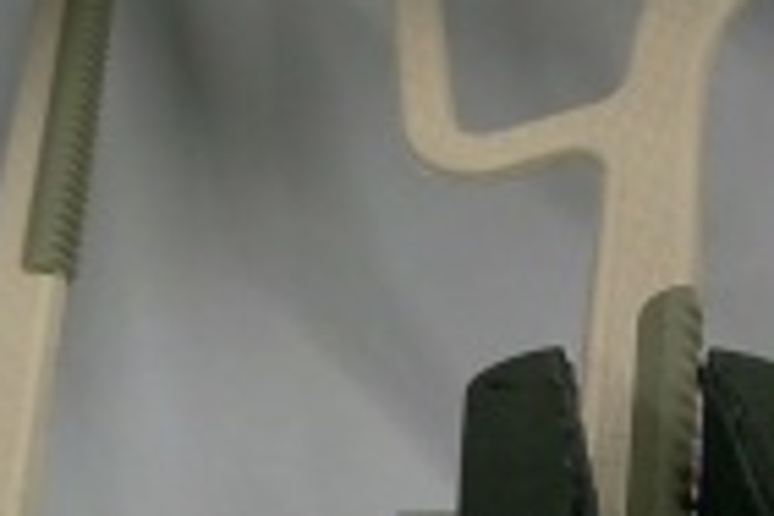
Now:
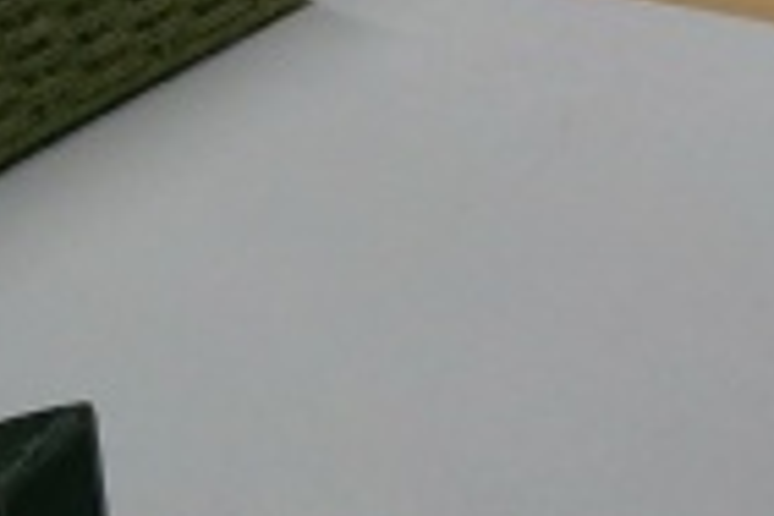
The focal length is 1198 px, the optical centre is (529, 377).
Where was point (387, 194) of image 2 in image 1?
out of view
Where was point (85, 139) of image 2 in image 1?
out of view
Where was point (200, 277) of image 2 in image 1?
out of view
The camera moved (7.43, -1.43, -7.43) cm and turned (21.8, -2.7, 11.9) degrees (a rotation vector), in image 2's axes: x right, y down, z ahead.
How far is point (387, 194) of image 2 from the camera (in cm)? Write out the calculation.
In image 1: out of view, so can't triangulate
Depth by eye ≈ 40.6 cm
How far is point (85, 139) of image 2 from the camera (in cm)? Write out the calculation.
In image 1: out of view, so can't triangulate
Depth by eye ≈ 47.0 cm
